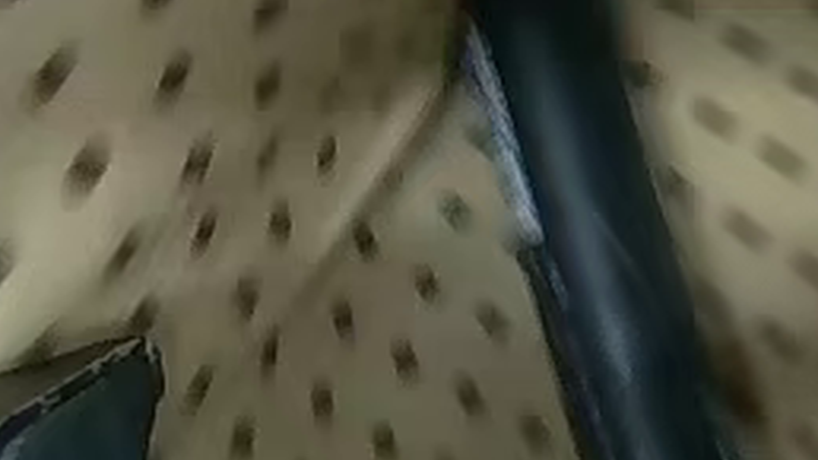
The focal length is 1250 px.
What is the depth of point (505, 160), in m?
0.130
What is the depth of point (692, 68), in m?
0.131
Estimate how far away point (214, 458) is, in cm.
12.1
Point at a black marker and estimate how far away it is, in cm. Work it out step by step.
Pixel: (600, 372)
Edges: (578, 447), (712, 408)
Apparent size = sqrt((712 - 578)^2 + (447 - 408)^2) = 140 px
True size: about 1.4 cm
Distance = focal length * true size / apparent size = 1250 * 1.4 / 140 = 12.5 cm
